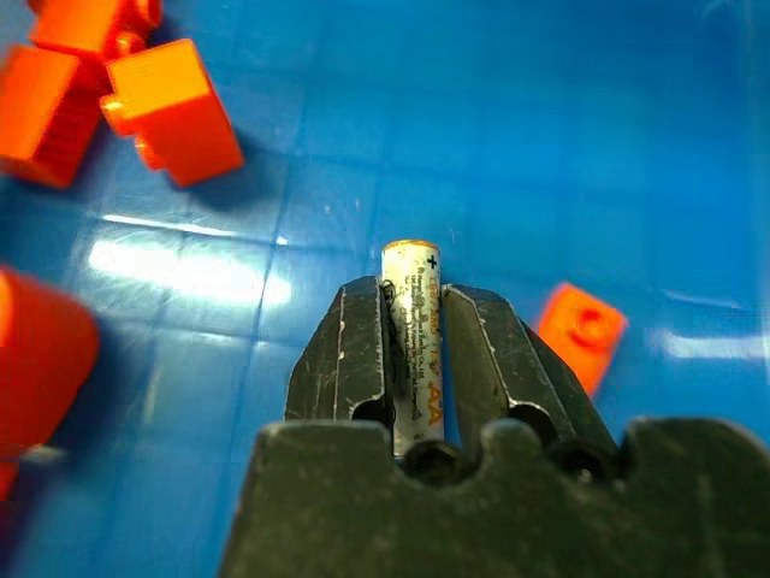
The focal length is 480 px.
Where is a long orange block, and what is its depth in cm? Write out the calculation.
Location: (49, 93)
Opposite edges: (32, 179), (59, 53)
Span in the image = sqrt((59 - 32)^2 + (179 - 53)^2) = 129 px
Actual span: about 3.2 cm
Distance = focal length * actual span / span in the image = 480 * 3.2 / 129 = 11.9 cm
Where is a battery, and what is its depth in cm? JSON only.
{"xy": [410, 261], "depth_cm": 11.3}
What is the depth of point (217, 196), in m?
0.12
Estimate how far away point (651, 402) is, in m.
0.11
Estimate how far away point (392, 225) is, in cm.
12.3
